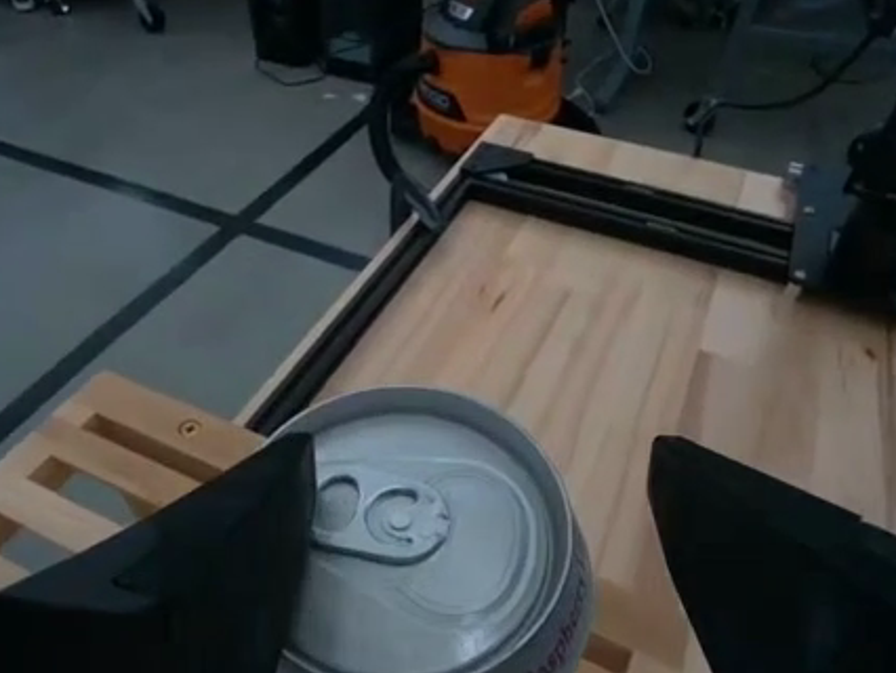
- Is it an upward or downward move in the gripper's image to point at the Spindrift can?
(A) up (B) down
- (B) down
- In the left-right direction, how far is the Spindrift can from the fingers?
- left: 0.7 cm
